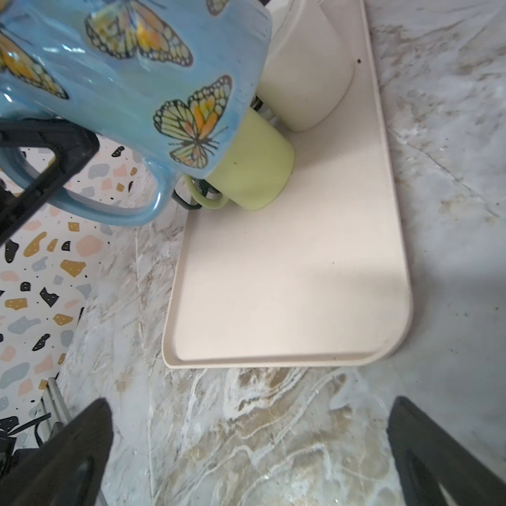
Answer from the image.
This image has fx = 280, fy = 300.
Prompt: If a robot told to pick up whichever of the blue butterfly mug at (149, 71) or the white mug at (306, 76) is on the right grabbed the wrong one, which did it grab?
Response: the blue butterfly mug

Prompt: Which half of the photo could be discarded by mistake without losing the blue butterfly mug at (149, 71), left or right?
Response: right

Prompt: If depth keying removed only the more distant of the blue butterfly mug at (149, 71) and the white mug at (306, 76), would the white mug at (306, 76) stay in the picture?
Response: no

